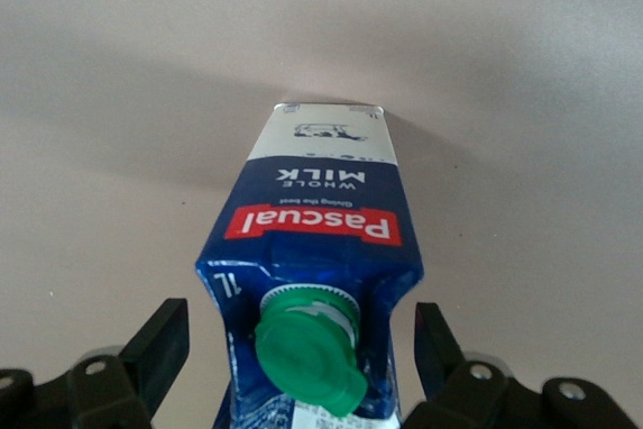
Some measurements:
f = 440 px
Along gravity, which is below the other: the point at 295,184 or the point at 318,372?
the point at 295,184
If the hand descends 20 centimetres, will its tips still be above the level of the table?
nope
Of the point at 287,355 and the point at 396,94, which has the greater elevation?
the point at 287,355
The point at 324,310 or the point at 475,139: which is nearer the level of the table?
the point at 475,139
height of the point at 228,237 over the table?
18.0 centimetres
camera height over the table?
29.4 centimetres
